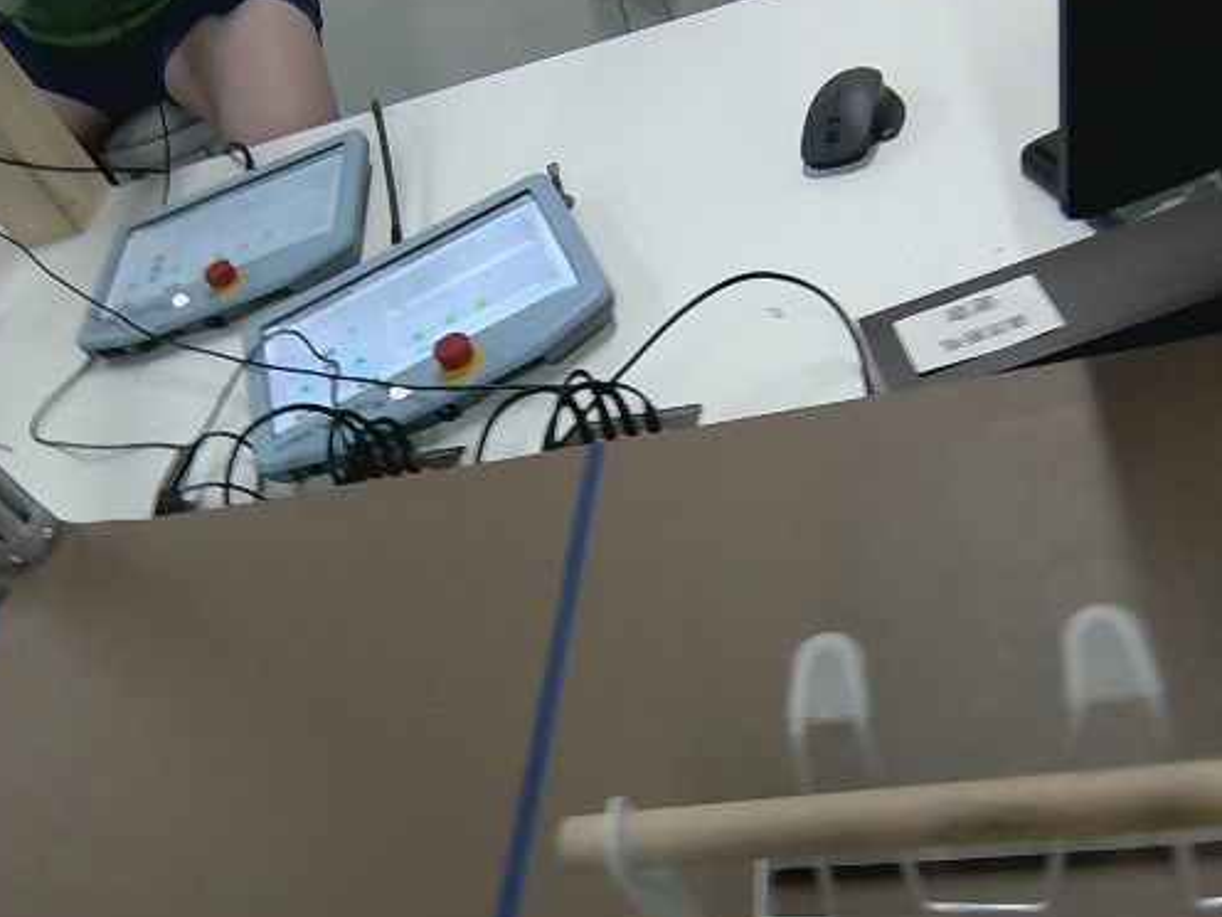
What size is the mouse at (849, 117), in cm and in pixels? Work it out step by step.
Real size ≈ 8.3 cm
Opposite edges: (802, 153), (889, 88)
Apparent size = √((889 − 802)² + (153 − 88)²) = 109 px
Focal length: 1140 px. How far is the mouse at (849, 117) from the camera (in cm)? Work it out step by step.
Depth = focal length × real size / apparent size = 1140 × 8.3 / 109 = 86.8 cm
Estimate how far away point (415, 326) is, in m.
0.89
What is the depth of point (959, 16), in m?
0.96
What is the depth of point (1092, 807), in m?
0.24
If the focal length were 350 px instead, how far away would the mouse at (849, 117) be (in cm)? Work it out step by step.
Depth = focal length × real size / apparent size = 350 × 8.3 / 109 = 26.7 cm
